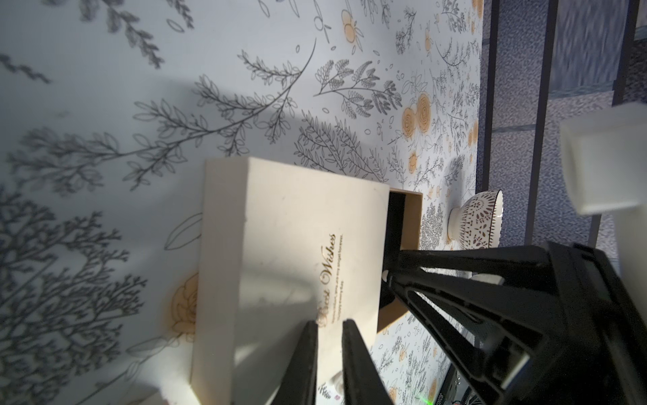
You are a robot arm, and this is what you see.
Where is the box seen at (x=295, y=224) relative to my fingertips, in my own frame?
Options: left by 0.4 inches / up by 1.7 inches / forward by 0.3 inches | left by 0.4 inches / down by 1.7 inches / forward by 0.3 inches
left by 0.4 inches / up by 1.7 inches / forward by 0.3 inches

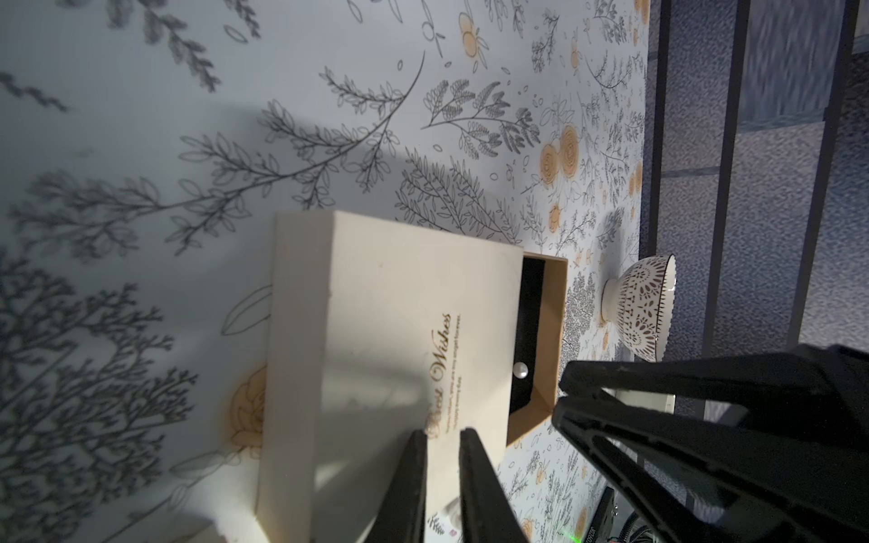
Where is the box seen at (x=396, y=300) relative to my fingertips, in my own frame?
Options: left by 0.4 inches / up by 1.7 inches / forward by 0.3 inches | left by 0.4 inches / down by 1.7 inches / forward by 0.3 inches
left by 0.4 inches / up by 1.7 inches / forward by 0.3 inches

